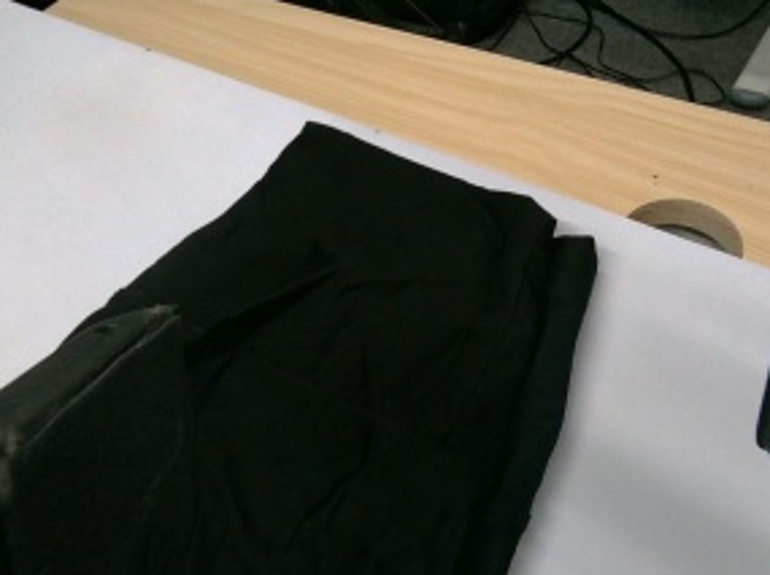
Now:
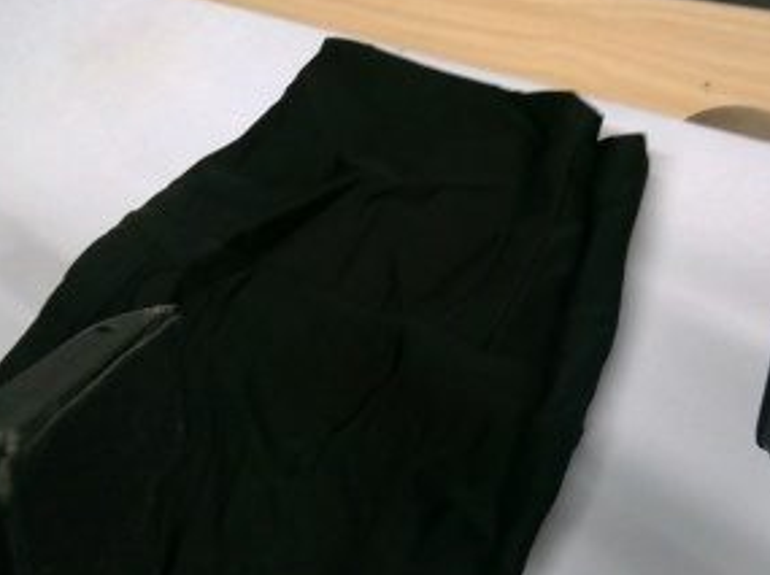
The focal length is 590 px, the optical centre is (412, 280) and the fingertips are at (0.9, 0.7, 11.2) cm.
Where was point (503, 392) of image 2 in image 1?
[460, 484]
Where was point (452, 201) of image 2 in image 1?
[420, 295]
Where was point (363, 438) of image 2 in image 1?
[333, 522]
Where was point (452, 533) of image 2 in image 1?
out of view
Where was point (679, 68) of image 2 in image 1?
[631, 159]
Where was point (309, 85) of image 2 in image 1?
[290, 167]
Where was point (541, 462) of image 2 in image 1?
[492, 548]
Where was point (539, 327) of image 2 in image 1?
[493, 423]
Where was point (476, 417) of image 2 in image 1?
[435, 507]
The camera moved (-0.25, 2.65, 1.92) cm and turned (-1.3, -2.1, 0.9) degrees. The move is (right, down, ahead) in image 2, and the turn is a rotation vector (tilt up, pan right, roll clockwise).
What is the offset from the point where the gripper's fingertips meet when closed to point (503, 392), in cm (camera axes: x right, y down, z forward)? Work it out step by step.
In image 1: (460, 484)
Lens distortion: small
With the camera's turn undone = (460, 484) rotated by (1.3, 2.1, -0.9) degrees = (484, 469)
Parallax in y = 469 − 392 = 77 px
Pixels from centre = 469 − 280 = 189 px
Depth = (focal length × move down − pixels from centre × move ahead) ÷ parallax = (590 × 2.65 − 189 × 1.92) ÷ 77 = (1563.5 − 362.88) ÷ 77 = 1200.62 ÷ 77 = 15.6 cm
Right of the camera = (x − centre x) × depth ÷ focal length = (503 − 412) × 15.6 ÷ 590 = 2.4 cm
Down from the camera = (y − centre y) × depth ÷ focal length = (392 − 280) × 15.6 ÷ 590 = 3.0 cm
Offset = (right, down, depth) − fingertips = (2.4, 3.0, 15.6) − (0.9, 0.7, 11.2) = (1.5, 2.3, 4.4) cm
Is that point where the fingertips would close? no
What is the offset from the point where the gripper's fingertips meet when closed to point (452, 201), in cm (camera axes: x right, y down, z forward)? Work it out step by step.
In image 1: (420, 295)
Lens distortion: small
With the camera's turn undone = (420, 295) rotated by (1.3, 2.1, -0.9) degrees = (442, 281)
Parallax in y = 281 − 201 = 80 px
Pixels from centre = 281 − 280 = 1 px
Depth = (focal length × move down − pixels from centre × move ahead) ÷ parallax = (590 × 2.65 − 1 × 1.92) ÷ 80 = (1563.5 − 1.92) ÷ 80 = 1561.58 ÷ 80 = 19.5 cm
Right of the camera = (x − centre x) × depth ÷ focal length = (452 − 412) × 19.5 ÷ 590 = 1.3 cm
Down from the camera = (y − centre y) × depth ÷ focal length = (201 − 280) × 19.5 ÷ 590 = -2.6 cm
Offset = (right, down, depth) − fingertips = (1.3, -2.6, 19.5) − (0.9, 0.7, 11.2) = (0.4, -3.3, 8.3) cm
Is that point where the fingertips would close? no
